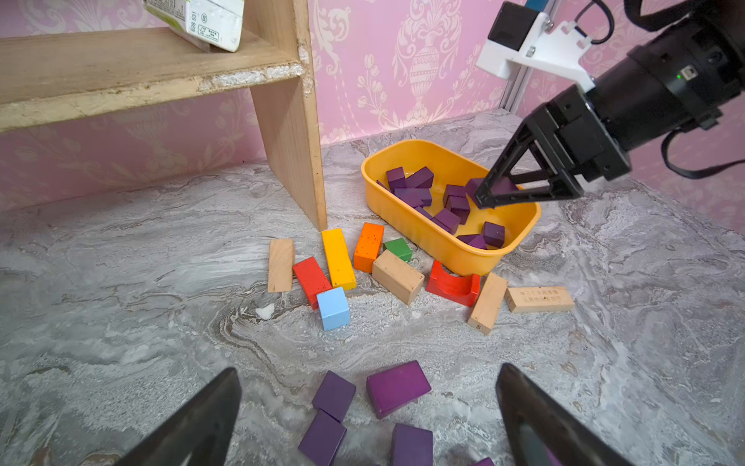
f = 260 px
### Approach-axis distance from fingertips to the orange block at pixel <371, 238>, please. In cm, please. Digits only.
24.5

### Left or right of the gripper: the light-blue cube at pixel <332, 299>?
left

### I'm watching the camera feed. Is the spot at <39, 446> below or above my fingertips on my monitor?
below

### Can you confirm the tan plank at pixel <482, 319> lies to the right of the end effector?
yes

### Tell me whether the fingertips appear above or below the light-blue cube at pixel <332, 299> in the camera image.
below

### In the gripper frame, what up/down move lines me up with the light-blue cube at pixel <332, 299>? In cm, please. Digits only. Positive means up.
-10.7

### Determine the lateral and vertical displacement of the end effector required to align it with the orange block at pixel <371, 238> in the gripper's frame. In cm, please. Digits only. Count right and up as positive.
(0.2, -8.2)

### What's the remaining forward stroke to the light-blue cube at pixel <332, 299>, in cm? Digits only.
16.1

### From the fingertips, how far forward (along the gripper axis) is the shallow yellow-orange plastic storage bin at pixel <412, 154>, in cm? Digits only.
41.9

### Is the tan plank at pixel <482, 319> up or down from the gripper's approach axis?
down

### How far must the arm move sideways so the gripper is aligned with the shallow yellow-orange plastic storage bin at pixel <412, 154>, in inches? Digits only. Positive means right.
3.1

